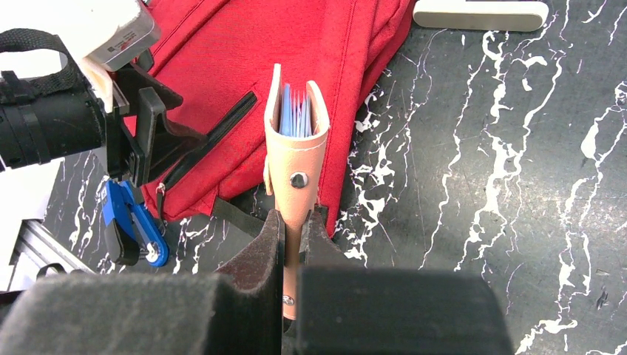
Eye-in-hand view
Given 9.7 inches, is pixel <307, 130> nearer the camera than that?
Yep.
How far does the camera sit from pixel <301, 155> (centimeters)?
About 10.9 centimeters.
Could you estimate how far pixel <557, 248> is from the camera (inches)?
That's 9.4 inches.
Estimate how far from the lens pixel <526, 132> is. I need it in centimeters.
Around 25.9 centimeters.
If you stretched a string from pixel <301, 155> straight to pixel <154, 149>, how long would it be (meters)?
That's roughly 0.213 meters.
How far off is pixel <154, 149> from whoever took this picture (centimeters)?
Depth: 27.5 centimeters.
